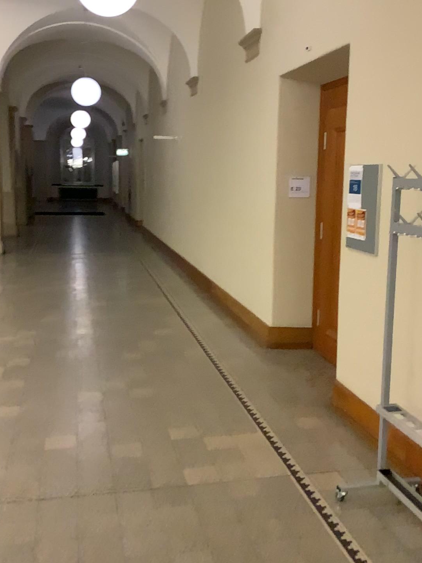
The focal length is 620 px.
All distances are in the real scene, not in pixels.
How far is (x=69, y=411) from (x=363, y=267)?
7.56 ft

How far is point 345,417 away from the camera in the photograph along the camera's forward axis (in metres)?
4.47

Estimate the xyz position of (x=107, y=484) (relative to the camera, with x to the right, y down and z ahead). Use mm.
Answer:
(-572, 1122, 3555)

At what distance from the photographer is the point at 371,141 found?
4.07 metres

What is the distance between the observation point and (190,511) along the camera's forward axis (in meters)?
3.31

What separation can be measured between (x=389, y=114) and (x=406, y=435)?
6.36 ft

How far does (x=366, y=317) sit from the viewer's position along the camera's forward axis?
4294mm

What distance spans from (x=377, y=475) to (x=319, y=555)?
89cm

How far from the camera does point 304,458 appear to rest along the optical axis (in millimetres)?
3902

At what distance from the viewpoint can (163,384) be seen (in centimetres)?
505

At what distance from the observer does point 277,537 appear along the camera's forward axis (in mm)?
3094

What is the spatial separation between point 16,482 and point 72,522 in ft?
1.86

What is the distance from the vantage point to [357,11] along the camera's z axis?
4.19 meters

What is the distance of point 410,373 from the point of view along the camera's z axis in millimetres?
3759

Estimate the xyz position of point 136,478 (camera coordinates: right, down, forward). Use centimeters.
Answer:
(-42, 112, 363)

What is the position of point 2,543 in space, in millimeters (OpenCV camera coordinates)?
(-965, 1206, 2992)
